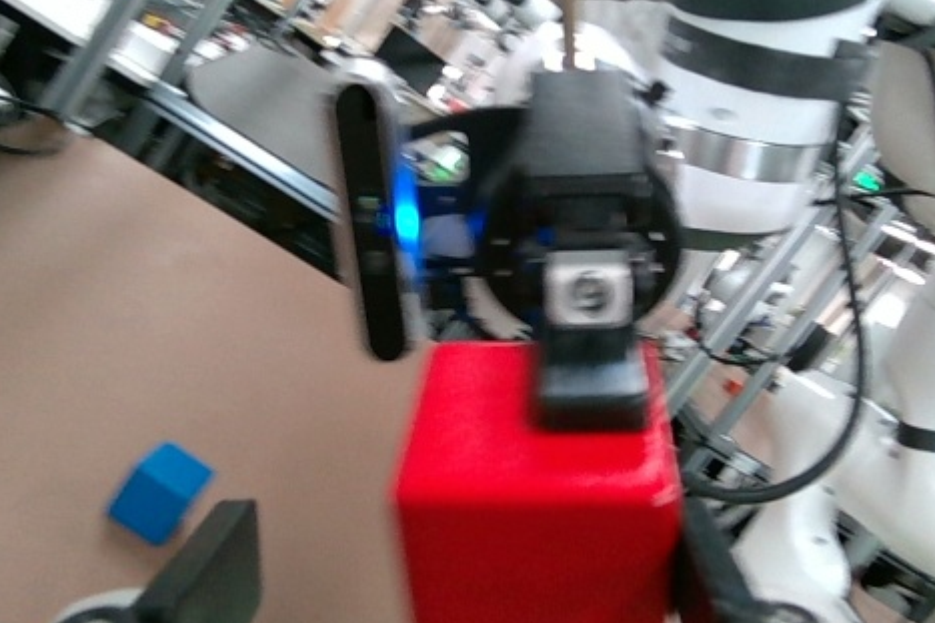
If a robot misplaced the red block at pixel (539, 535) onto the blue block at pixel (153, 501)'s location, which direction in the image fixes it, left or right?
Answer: right
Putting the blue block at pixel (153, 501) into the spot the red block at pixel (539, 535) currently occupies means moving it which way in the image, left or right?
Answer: right
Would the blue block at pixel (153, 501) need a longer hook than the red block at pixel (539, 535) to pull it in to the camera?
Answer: yes
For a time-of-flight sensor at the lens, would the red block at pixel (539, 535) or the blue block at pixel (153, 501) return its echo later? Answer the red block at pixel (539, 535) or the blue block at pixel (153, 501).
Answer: the blue block
